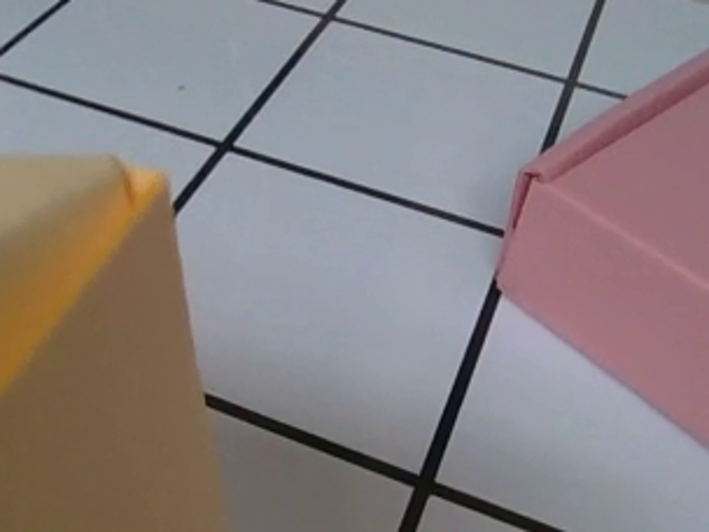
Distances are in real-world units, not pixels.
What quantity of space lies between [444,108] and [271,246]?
101 mm

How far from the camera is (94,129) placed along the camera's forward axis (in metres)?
0.308

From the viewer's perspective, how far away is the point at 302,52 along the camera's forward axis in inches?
14.20

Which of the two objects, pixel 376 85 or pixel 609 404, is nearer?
pixel 609 404

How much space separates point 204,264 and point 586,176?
4.26 inches

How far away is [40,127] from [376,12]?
0.505ft

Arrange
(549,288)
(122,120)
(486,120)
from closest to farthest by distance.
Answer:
(549,288)
(122,120)
(486,120)

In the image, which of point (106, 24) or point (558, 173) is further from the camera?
point (106, 24)

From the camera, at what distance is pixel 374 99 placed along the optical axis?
34.2 centimetres

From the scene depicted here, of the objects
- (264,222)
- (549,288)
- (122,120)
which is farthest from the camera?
(122,120)

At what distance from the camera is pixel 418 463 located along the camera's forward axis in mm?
227

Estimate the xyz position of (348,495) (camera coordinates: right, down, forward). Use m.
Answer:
(-0.002, 0.054, 0.217)

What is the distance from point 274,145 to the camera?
1.031ft

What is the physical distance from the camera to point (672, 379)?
0.794 feet

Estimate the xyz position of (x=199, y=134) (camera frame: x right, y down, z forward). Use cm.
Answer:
(-5.3, -4.5, 31.3)

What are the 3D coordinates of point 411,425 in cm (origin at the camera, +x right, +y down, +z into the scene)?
(1.4, 4.0, 23.5)

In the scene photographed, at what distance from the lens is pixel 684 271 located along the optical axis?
0.229 meters

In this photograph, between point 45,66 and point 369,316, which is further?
point 45,66

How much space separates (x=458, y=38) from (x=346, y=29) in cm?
4.5

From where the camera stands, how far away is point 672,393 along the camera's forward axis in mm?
244

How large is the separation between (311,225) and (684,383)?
11.5cm

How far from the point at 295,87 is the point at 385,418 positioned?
152 mm

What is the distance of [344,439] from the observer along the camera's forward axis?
0.229 metres
